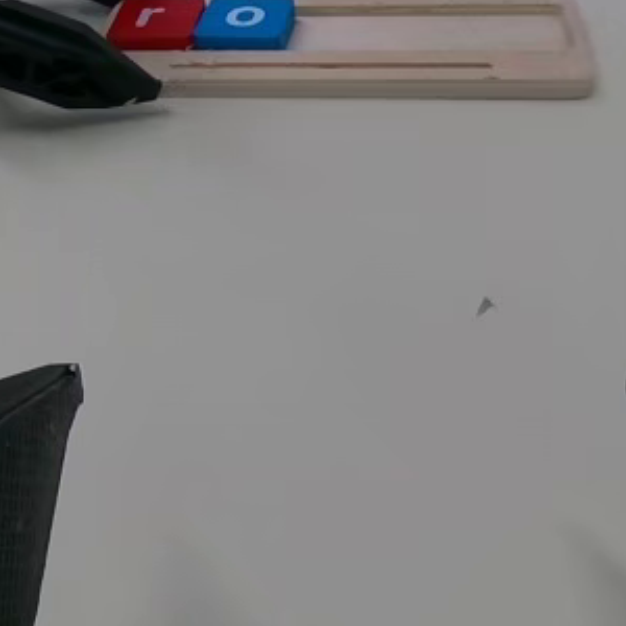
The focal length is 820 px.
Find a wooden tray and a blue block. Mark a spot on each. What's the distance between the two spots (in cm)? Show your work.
Wooden tray: pixel (357, 46), depth ≈ 28.6 cm
Blue block: pixel (236, 21), depth ≈ 28.5 cm
Gap in the image plane ≈ 4.3 cm
Depth gap = 28.6 - 28.5 = 0.1 cm
Distance = √(gap in the image plane² + depth gap²) = √(4.3² + 0.1²) = 4.3 cm
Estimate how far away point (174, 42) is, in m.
0.28
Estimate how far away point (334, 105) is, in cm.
26.5
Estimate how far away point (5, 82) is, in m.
0.26
